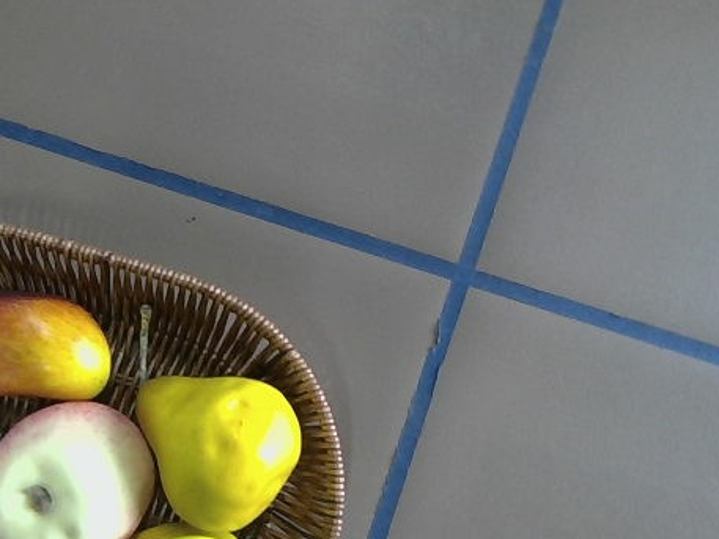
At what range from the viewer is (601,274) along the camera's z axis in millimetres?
425

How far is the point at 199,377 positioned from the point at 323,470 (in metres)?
0.08

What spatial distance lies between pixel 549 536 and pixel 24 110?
0.39m

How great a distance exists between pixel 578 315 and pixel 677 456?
3.78 inches

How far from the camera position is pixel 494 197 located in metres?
0.43

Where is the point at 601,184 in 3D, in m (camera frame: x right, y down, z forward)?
(0.138, -0.048, 0.429)

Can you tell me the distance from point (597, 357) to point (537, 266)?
6.1 centimetres

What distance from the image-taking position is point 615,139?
0.43 meters

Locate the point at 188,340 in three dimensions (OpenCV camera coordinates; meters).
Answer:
(-0.095, 0.039, 0.396)

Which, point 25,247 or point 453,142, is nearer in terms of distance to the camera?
point 25,247

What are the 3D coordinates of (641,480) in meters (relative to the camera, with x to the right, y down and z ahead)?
(0.157, 0.118, 0.416)

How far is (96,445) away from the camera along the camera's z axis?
33.4 cm

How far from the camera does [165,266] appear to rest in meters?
0.41

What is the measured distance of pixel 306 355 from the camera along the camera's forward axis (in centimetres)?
41.2

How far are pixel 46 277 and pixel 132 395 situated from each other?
8.0 cm

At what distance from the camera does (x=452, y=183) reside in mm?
425

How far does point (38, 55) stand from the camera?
1.378 ft

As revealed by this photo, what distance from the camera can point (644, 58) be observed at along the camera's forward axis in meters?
0.44

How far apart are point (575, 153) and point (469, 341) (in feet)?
0.41

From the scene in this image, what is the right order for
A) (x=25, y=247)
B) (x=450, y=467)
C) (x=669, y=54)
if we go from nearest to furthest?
(x=25, y=247), (x=450, y=467), (x=669, y=54)

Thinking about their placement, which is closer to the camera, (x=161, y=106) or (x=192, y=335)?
(x=192, y=335)

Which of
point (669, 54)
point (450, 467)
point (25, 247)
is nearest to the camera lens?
point (25, 247)
